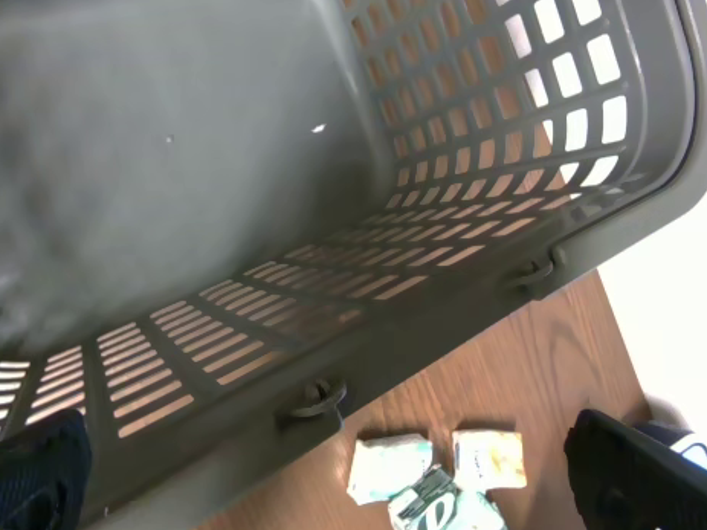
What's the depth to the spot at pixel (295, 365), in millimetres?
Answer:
The depth is 162 millimetres.
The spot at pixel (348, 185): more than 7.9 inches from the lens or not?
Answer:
yes
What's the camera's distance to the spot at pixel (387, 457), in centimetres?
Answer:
The depth is 44.5 centimetres.
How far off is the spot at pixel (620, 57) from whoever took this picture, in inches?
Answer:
Close to 10.7 inches.
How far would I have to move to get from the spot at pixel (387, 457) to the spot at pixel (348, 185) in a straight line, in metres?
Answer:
~0.246 metres
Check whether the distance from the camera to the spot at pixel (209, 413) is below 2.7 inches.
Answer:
no
